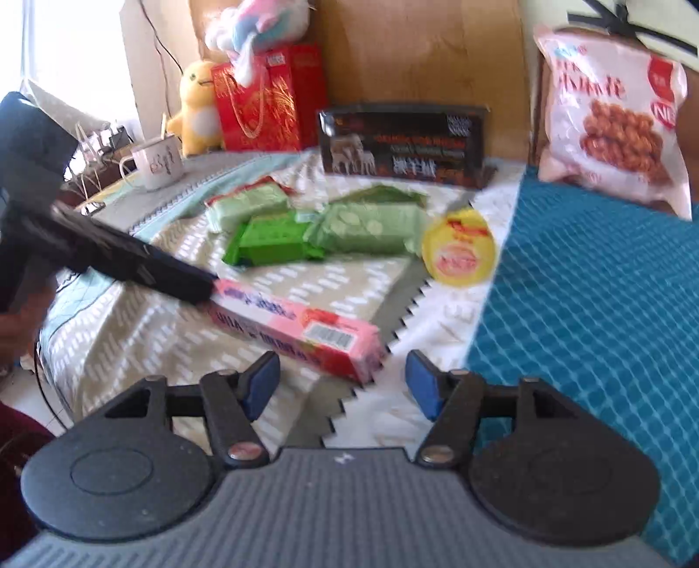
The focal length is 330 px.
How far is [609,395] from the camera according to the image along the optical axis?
111mm

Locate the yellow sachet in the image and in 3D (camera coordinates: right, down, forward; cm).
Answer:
(458,249), at (6.3, -1.8, 16.9)

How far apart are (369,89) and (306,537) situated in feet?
1.735

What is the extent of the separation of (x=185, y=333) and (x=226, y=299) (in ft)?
0.134

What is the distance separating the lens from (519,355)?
14.4cm

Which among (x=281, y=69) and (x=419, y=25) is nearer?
(x=419, y=25)

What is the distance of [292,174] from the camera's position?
39.7 cm

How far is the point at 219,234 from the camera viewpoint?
0.270 m

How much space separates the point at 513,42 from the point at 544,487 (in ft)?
1.459

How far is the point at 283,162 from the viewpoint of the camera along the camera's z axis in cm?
44.9

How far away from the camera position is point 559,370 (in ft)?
0.430

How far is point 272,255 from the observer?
0.732ft

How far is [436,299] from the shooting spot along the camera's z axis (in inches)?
7.18

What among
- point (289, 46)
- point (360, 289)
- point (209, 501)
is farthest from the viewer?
point (289, 46)

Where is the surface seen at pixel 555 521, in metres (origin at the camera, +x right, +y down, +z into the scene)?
(0.034, 0.038, 0.033)

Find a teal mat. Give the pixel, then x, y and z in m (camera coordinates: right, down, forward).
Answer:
(603, 315), at (0.156, 0.020, 0.149)

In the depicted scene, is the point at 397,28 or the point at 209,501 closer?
the point at 209,501

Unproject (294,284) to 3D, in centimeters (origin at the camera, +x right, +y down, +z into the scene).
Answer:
(-3.2, 0.1, 20.9)

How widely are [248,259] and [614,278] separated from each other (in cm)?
26.2
